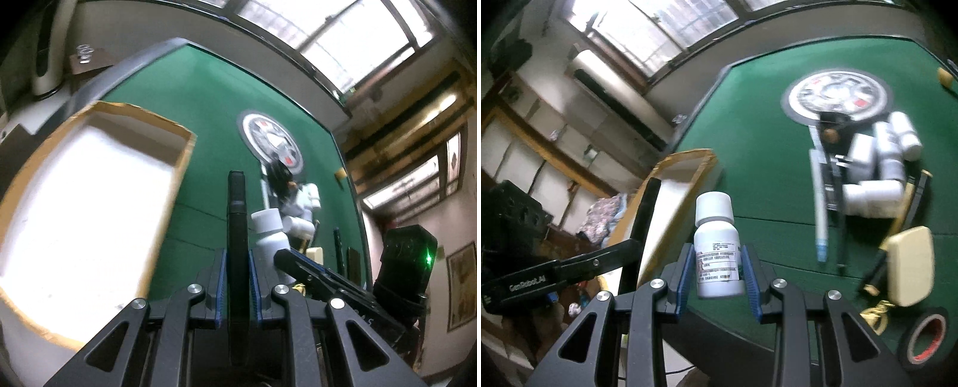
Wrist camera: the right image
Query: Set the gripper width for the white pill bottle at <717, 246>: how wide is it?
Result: 0.031 metres
